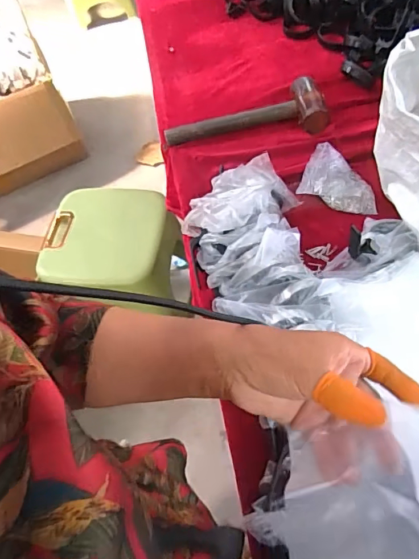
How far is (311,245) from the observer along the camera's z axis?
65.0 cm

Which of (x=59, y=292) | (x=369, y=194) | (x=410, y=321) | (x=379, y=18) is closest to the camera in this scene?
(x=59, y=292)

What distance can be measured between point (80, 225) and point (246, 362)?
93.9 centimetres

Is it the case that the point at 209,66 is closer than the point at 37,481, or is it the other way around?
the point at 37,481

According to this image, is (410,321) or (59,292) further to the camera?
(410,321)

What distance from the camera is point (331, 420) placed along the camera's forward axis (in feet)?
1.039

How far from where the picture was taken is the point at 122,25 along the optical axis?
2.536 meters

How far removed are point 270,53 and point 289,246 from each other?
57.0 centimetres

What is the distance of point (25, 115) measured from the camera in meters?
1.612

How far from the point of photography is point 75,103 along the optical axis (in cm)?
211.2

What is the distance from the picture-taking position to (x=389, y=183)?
2.157 ft

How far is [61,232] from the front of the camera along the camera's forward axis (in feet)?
3.773

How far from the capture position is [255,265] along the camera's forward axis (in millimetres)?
534

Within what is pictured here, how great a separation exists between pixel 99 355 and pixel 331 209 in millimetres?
468

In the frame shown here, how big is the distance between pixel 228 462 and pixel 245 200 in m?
0.869

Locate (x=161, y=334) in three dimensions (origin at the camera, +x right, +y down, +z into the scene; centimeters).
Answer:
(-3.5, 4.2, 34.2)

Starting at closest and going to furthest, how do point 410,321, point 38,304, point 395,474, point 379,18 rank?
point 395,474, point 38,304, point 410,321, point 379,18

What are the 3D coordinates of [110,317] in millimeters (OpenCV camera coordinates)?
(-77, 30, 356)

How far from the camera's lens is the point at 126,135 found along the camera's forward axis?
6.498 ft

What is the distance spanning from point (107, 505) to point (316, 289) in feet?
1.271

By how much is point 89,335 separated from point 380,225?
17.66 inches

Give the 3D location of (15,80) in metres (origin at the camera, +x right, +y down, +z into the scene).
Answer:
(-0.672, -0.697, 1.601)

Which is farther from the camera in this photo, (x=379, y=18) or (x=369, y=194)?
(x=379, y=18)
